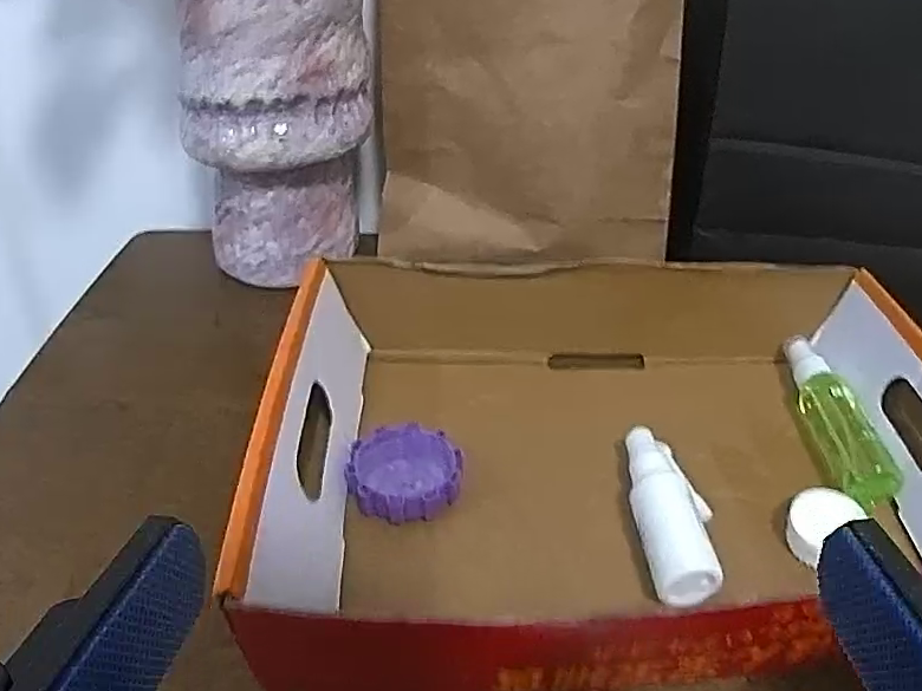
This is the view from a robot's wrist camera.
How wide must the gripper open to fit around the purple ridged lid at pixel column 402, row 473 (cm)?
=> My estimate is 5.3cm.
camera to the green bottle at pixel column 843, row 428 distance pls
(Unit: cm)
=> Estimated at 35.4cm.
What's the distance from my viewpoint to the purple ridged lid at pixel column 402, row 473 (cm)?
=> Roughly 32.2cm.
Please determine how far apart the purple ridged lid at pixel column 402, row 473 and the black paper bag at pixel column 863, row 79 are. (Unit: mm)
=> Around 365mm.
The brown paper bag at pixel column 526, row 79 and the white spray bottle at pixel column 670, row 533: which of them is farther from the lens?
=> I think the brown paper bag.
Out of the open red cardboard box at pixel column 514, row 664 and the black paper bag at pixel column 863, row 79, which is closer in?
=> The open red cardboard box is the nearer one.
